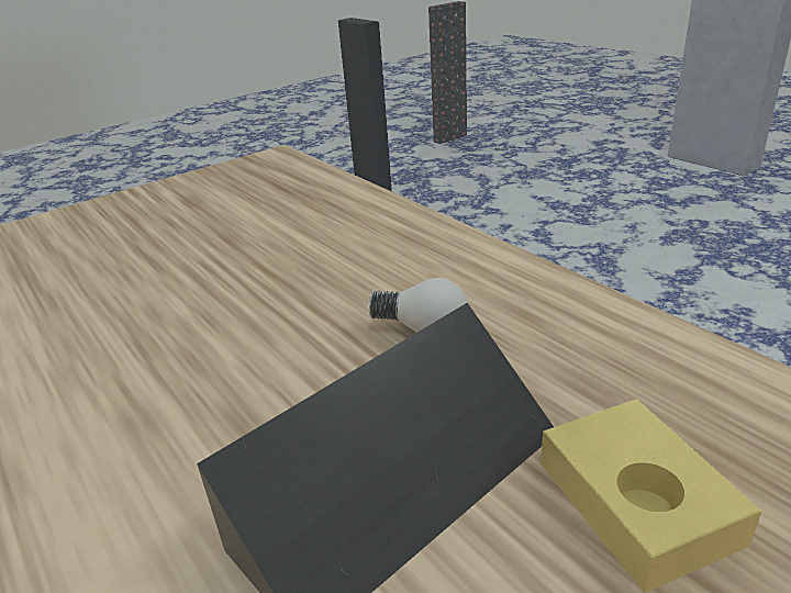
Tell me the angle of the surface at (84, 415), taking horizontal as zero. 0°
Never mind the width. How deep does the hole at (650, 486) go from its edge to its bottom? 1.5 cm
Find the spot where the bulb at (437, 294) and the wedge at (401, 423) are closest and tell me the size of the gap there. 2.7 cm
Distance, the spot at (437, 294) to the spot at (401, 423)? 9.7 cm
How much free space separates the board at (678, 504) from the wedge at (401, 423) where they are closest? 0.6 cm
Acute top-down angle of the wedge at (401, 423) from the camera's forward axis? 50°
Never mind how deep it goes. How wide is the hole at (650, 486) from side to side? 2.4 cm
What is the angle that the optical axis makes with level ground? 31°
